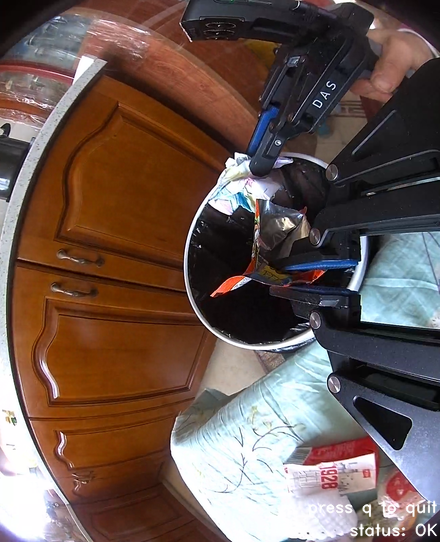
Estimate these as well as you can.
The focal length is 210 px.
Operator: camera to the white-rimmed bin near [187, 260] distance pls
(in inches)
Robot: The estimated depth of the white-rimmed bin near [187, 260] from the camera is 9.7 in.
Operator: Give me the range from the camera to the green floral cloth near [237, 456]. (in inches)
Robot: Relative to the camera, the green floral cloth near [237, 456] sits at a depth of 7.1 in.
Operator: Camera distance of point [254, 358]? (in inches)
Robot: Seen from the camera, point [254, 358] lies at a depth of 27.8 in.
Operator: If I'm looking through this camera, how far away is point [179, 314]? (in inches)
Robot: The distance between the lens and point [179, 314] is 23.7 in.
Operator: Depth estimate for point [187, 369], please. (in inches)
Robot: Point [187, 369] is at a depth of 27.7 in.
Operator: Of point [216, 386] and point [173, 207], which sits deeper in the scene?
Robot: Seen from the camera, of point [216, 386] and point [173, 207] the further one is point [216, 386].
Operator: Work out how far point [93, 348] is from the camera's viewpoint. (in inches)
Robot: From where the picture was taken, point [93, 348] is about 16.9 in away.
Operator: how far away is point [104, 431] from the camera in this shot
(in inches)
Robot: Point [104, 431] lies at roughly 19.4 in from the camera.
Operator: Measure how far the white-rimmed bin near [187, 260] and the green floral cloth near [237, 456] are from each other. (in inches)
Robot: Straight-line distance, the white-rimmed bin near [187, 260] to the green floral cloth near [237, 456]: 9.7 in.
